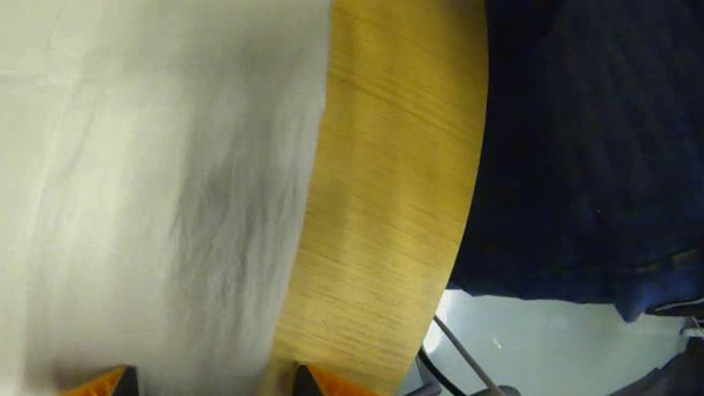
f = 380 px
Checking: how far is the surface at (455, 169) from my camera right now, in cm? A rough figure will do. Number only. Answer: 17
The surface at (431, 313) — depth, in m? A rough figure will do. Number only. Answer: 0.16
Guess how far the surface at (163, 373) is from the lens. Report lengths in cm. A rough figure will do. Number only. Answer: 12
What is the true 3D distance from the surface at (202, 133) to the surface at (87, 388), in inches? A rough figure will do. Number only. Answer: 4
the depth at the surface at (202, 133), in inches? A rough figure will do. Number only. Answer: 5
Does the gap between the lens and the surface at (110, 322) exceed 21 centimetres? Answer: nope
